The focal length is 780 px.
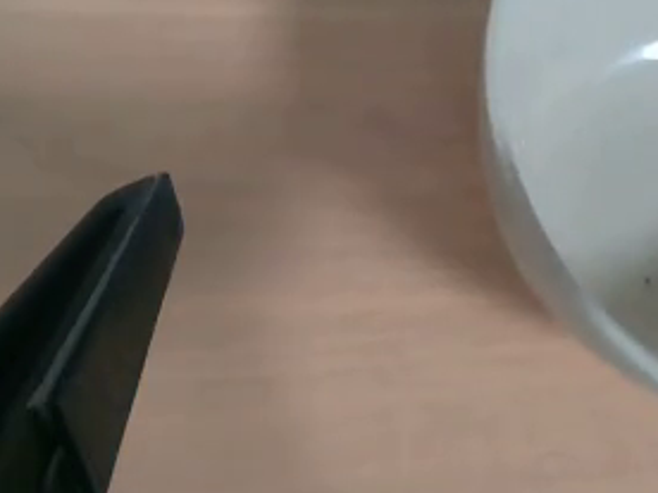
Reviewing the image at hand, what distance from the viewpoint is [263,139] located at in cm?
22.8

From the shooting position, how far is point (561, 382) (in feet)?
0.705

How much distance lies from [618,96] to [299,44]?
0.319 feet

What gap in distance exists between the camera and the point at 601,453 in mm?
211

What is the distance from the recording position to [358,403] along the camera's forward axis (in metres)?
0.214

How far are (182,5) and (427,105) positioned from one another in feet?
0.258

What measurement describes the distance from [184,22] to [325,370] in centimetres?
11.0

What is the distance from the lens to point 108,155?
0.741ft

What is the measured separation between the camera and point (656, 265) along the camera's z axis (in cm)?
21.6

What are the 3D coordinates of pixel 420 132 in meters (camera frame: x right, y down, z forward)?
(0.028, -0.034, 0.230)

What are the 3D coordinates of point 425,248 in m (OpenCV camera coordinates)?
(0.028, 0.001, 0.224)

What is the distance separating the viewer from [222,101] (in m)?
0.230

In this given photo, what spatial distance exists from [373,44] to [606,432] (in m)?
0.133

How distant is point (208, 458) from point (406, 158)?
0.328 ft

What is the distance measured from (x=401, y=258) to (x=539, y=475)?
0.071m

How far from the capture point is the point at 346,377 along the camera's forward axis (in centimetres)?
21.6

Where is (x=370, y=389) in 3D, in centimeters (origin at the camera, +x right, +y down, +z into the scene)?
(1.2, 3.9, 21.5)

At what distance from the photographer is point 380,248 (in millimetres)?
223
